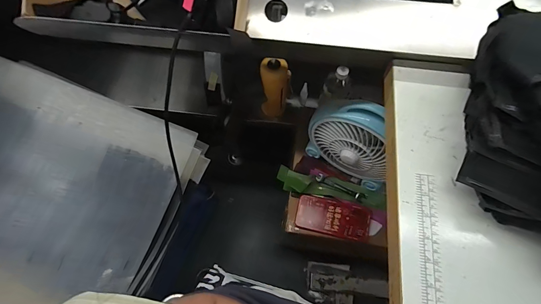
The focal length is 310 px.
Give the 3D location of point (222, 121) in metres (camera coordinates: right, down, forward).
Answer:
(-0.120, -0.076, 0.773)

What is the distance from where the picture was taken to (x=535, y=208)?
0.290 metres

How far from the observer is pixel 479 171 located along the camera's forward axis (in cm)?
32.8

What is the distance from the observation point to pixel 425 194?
1.177ft

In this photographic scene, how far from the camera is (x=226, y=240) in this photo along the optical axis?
110.4cm

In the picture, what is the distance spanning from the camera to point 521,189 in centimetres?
30.0

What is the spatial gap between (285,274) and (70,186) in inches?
28.10

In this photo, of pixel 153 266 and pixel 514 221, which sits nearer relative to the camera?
pixel 514 221

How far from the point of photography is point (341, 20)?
0.529 meters

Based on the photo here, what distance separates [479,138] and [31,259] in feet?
2.592

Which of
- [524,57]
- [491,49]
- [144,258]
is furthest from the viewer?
[144,258]

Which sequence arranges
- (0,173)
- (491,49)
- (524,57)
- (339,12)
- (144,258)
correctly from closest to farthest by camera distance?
1. (524,57)
2. (491,49)
3. (339,12)
4. (144,258)
5. (0,173)

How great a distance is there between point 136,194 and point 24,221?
9.17 inches

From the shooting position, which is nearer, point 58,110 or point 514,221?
point 514,221

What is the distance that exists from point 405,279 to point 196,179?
0.467 metres

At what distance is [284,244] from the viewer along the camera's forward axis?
3.601 feet

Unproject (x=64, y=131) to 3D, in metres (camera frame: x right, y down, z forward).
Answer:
(-0.464, -0.046, 0.690)

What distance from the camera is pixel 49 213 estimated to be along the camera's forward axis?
0.648 m

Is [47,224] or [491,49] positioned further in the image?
[47,224]

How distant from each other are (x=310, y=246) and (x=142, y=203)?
2.077ft

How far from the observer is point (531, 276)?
0.486 metres

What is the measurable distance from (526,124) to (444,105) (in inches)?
4.28

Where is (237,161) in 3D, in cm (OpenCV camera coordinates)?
(-12.4, 3.4, 115.0)
